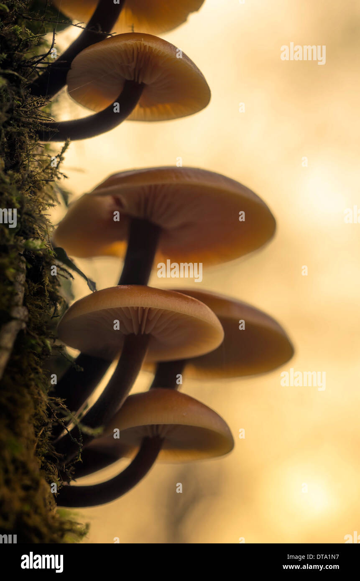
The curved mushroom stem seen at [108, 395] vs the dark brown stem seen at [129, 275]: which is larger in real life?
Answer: The dark brown stem.
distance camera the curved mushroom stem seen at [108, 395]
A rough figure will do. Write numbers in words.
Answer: Eleven centimetres.
